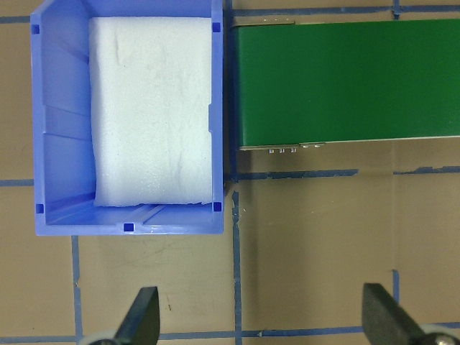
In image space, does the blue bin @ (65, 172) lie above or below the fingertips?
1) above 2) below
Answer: 1
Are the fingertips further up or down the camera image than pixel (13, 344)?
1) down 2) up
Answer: 2
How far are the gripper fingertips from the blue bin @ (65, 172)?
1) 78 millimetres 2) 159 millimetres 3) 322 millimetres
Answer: 3
